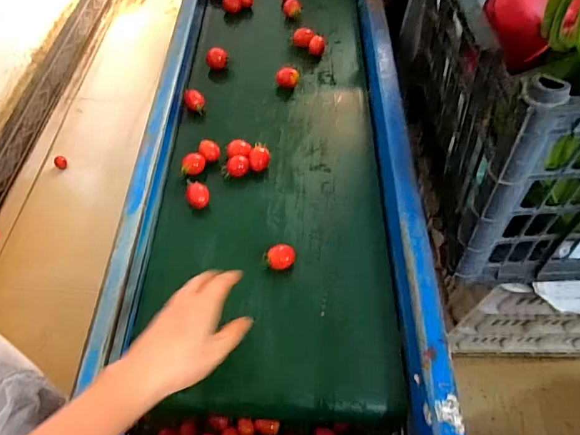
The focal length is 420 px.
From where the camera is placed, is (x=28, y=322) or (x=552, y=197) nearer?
(x=552, y=197)

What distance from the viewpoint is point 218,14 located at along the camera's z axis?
837 millimetres

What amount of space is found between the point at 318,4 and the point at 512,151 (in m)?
0.587

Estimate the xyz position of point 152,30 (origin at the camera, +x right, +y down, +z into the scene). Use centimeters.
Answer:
(-42.1, -56.3, 126.8)

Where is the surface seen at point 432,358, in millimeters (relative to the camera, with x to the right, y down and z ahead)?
(134, 136, 412)

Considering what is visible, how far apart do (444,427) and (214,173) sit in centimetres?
41.3

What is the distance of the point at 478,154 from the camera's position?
1.550 feet

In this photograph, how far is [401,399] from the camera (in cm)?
44.2

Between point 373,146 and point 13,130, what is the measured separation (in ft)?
2.834

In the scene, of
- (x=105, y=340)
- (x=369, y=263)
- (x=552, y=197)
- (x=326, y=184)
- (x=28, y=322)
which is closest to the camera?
(x=105, y=340)

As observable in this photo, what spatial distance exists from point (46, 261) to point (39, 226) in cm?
10.5

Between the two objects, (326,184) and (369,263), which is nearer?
(369,263)

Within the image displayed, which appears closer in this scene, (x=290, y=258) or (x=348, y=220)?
(x=290, y=258)

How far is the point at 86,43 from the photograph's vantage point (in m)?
1.279

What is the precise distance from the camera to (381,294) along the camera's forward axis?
19.83 inches

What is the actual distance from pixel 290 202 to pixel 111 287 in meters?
0.258

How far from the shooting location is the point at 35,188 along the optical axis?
0.961 meters

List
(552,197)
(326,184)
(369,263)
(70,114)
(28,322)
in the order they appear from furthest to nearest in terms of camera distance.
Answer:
(70,114) → (28,322) → (326,184) → (369,263) → (552,197)

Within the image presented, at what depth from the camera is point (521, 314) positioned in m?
0.659

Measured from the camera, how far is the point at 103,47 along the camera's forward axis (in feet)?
4.213

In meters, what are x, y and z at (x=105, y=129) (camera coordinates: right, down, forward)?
(-0.482, -0.228, 1.065)

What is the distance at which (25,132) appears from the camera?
1.007m

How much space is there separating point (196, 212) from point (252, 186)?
3.43 inches
